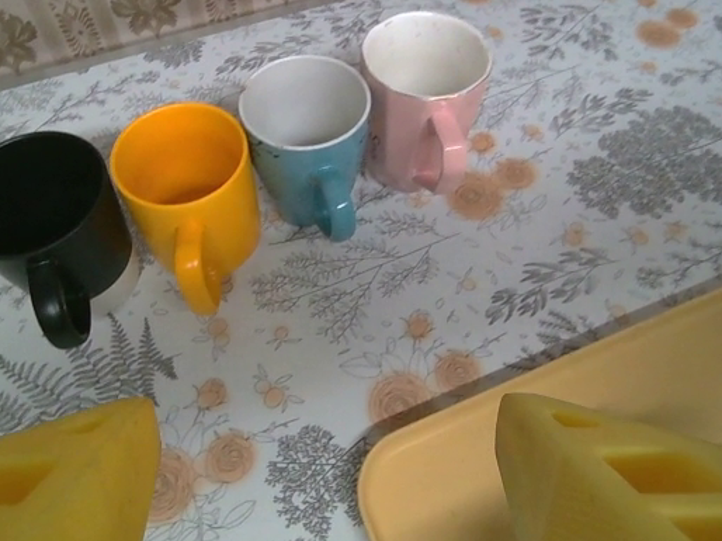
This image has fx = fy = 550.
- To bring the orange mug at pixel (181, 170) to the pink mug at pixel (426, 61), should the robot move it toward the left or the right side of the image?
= right
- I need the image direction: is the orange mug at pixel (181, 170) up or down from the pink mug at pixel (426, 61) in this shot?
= down
